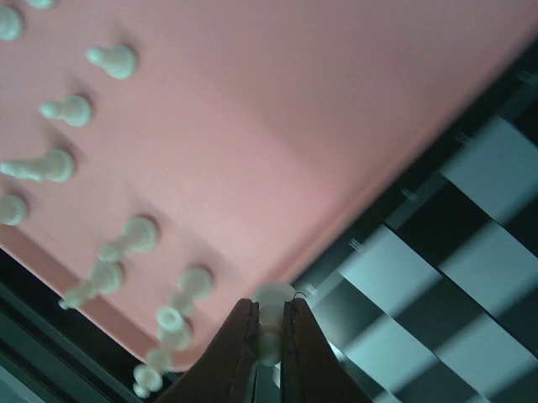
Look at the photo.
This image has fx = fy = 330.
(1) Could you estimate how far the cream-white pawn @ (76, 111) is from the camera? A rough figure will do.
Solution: 17 centimeters
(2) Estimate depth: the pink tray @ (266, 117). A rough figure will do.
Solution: 16 centimeters
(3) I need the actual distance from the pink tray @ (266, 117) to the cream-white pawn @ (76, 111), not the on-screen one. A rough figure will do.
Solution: 10 centimeters
